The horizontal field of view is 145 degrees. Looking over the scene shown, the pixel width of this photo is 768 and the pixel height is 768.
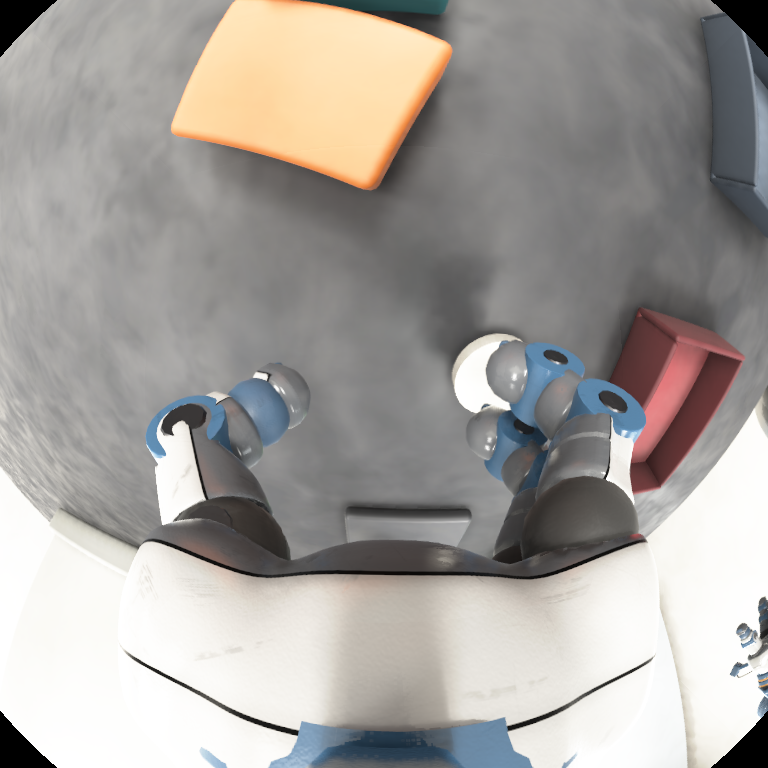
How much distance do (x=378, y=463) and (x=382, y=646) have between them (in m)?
0.171

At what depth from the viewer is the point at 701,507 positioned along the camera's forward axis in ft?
4.299

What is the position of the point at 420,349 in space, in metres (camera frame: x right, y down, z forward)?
(0.017, -0.016, 0.143)

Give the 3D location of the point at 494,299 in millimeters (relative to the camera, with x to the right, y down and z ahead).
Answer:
(50, -38, 127)

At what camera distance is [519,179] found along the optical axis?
0.095m

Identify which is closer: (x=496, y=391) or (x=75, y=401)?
(x=496, y=391)

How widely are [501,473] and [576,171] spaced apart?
0.130 m

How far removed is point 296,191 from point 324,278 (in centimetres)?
4.0

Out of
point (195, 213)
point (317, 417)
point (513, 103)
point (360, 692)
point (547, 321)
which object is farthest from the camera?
point (317, 417)

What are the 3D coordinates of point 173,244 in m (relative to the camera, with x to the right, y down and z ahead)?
(-0.101, -0.067, 0.110)

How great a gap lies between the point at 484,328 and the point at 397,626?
13.0 centimetres

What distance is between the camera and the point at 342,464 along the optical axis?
19.3cm

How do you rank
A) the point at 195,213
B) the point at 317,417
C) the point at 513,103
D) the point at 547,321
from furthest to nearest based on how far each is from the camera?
1. the point at 317,417
2. the point at 547,321
3. the point at 195,213
4. the point at 513,103

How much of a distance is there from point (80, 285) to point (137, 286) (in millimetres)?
59

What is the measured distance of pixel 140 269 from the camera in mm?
116

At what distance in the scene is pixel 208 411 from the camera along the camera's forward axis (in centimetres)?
7.7

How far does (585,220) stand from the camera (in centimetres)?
10.1

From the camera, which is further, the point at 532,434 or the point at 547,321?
the point at 547,321

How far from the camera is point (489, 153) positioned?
3.54 inches

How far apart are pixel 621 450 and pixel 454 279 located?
94 mm

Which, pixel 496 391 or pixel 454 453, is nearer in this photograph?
pixel 496 391

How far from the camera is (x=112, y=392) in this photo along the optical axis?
0.165m

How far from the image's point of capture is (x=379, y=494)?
8.35 inches
